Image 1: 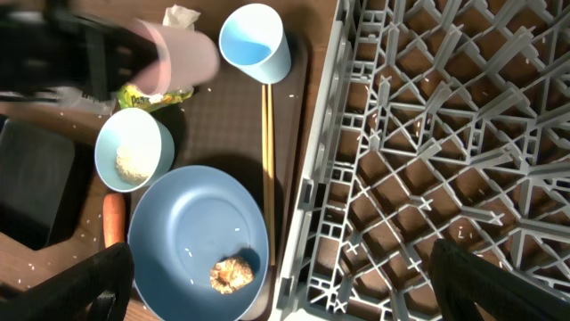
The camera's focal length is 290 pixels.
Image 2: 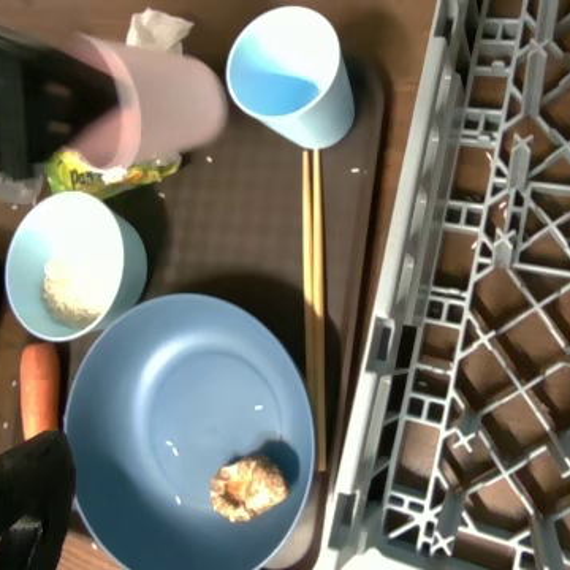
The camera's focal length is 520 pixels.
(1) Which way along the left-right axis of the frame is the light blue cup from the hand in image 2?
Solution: left
